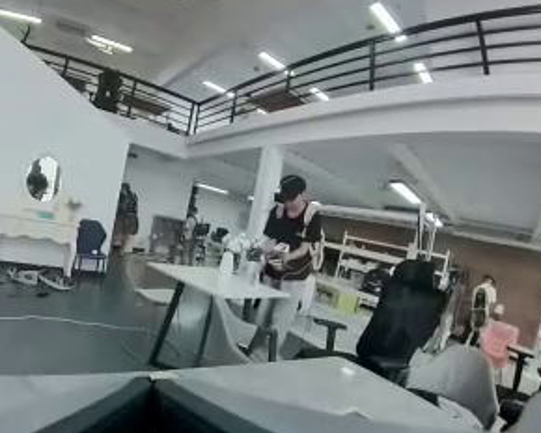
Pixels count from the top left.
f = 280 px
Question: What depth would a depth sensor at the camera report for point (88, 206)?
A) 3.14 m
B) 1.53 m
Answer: A) 3.14 m

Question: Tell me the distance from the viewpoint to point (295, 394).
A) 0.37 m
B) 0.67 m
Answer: B) 0.67 m

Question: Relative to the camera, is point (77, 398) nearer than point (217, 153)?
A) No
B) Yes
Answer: B) Yes

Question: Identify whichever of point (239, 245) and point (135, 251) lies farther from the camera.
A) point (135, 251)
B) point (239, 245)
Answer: A) point (135, 251)

